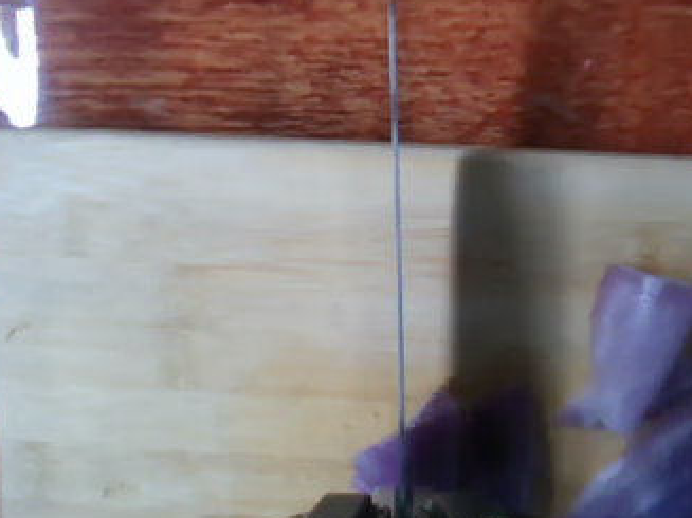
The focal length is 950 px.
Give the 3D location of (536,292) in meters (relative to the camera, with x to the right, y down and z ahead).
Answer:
(0.057, 0.010, 0.283)

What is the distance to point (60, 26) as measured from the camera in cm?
30.6

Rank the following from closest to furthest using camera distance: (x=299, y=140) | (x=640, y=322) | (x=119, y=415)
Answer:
1. (x=640, y=322)
2. (x=299, y=140)
3. (x=119, y=415)

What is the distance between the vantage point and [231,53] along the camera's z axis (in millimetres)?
301

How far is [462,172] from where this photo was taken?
0.919ft

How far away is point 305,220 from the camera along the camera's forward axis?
28.9cm

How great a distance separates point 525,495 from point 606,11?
14.8cm

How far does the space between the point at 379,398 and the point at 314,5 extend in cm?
12.3

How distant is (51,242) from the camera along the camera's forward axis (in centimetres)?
30.2

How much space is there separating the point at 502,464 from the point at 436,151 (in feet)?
0.31

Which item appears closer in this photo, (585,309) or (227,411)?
(585,309)

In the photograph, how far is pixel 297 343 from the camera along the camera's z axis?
0.30 meters

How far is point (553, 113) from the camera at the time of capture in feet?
0.95

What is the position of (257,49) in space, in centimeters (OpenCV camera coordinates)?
(-2.7, -6.5, 29.9)

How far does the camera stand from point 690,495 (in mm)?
268

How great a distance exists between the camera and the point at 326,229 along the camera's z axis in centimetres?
28.8

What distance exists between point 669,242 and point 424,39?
9.6cm

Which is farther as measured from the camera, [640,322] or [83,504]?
[83,504]

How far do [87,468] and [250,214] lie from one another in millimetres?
99

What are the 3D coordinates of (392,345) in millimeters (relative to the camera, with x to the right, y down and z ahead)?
(14, 26, 292)

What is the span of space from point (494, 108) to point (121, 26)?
0.12m

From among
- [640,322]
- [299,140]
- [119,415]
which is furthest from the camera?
[119,415]
